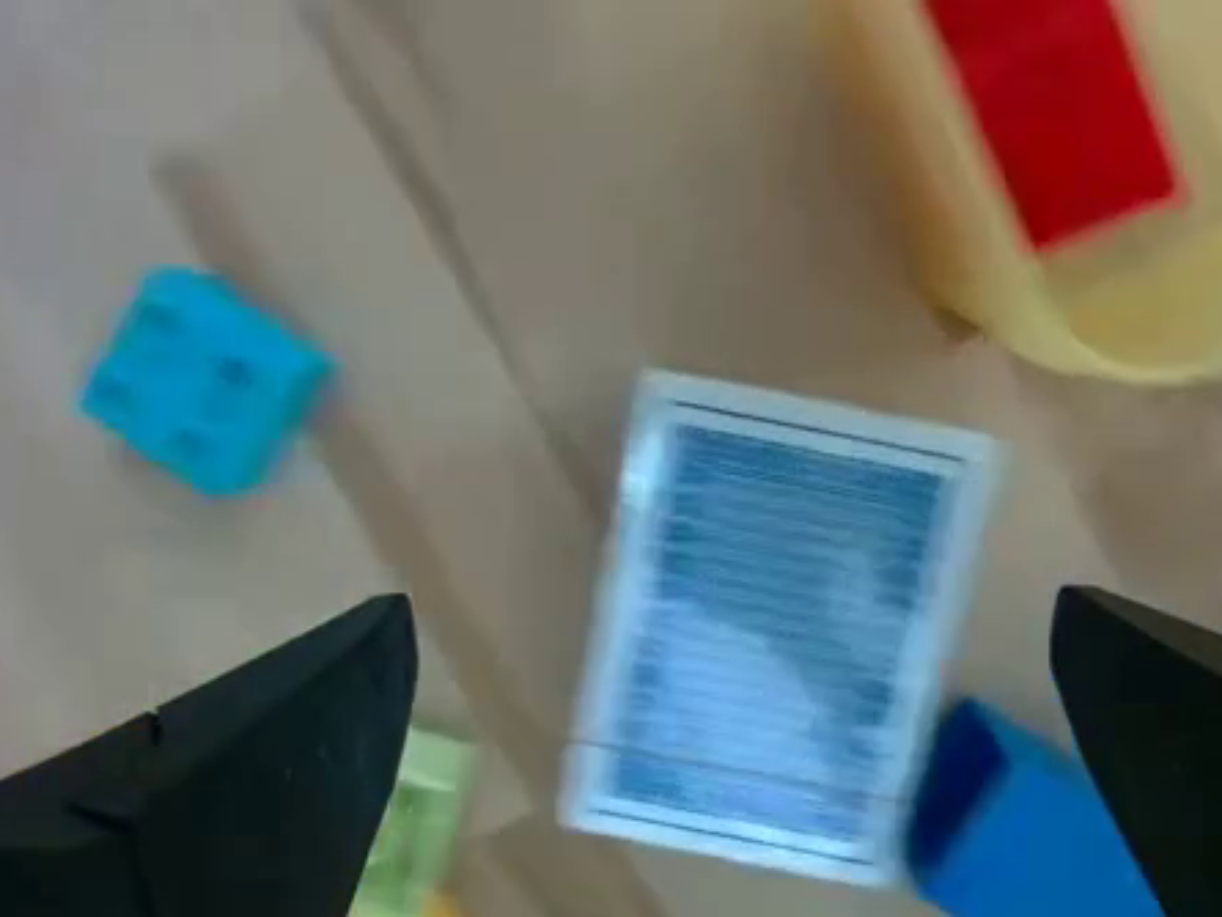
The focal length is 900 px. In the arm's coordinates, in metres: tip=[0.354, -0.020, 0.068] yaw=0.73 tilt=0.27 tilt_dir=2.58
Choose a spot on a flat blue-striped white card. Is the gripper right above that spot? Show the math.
Flat blue-striped white card: pixel (775, 630)
Going straight down, the gripper lands at: (753, 557)
Gap right in the picture ~ 0.004 m
Gap up in the picture ~ -0.014 m
Picture right, in the arm's axes = (cos(yaw), sin(yaw)) = (cos(0.73), sin(0.73)) = (0.745, 0.667)
Picture up, in the arm's axes = (-sin(yaw), cos(yaw)) = (-0.667, 0.745)
Move = gap right * picture right + gap up * picture up = 0.004 * (0.745, 0.667) + (-0.014) * (-0.667, 0.745) = (0.012, -0.008) m
Target = tip + move = (0.354, -0.020) + (0.012, -0.008) = (0.366, -0.028) m
Distance to move = sqrt(0.012**2 + (-0.008)**2) = 0.014 m
Lined up (within 0.02 m)? 0.014 < 0.02, so yes
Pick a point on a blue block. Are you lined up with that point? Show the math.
Blue block: pixel (1025, 819)
Going straight down, the gripper lands at: (753, 557)
Gap right in the picture ~ 0.049 m
Gap up in the picture ~ -0.045 m
Picture right, in the arm's axes = (cos(yaw), sin(yaw)) = (cos(0.73), sin(0.73)) = (0.745, 0.667)
Picture up, in the arm's axes = (-sin(yaw), cos(yaw)) = (-0.667, 0.745)
Move = gap right * picture right + gap up * picture up = 0.049 * (0.745, 0.667) + (-0.045) * (-0.667, 0.745) = (0.067, -0.001) m
Target = tip + move = (0.354, -0.020) + (0.067, -0.001) = (0.421, -0.021) m
Distance to move = sqrt(0.067**2 + (-0.001)**2) = 0.067 m
Lined up (within 0.02 m)? 0.067 >= 0.02, so no
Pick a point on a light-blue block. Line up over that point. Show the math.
Light-blue block: pixel (201, 382)
Going straight down, the gripper lands at: (753, 557)
Gap right in the picture ~ -0.102 m
Gap up in the picture ~ 0.033 m
Picture right, in the arm's axes = (cos(yaw), sin(yaw)) = (cos(0.73), sin(0.73)) = (0.745, 0.667)
Picture up, in the arm's axes = (-sin(yaw), cos(yaw)) = (-0.667, 0.745)
Move = gap right * picture right + gap up * picture up = -0.102 * (0.745, 0.667) + 0.033 * (-0.667, 0.745) = (-0.098, -0.043) m
Target = tip + move = (0.354, -0.020) + (-0.098, -0.043) = (0.256, -0.063) m
Distance to move = sqrt((-0.098)**2 + (-0.043)**2) = 0.107 m
Lined up before moving (within 0.02 m)? 0.107 >= 0.02, so no
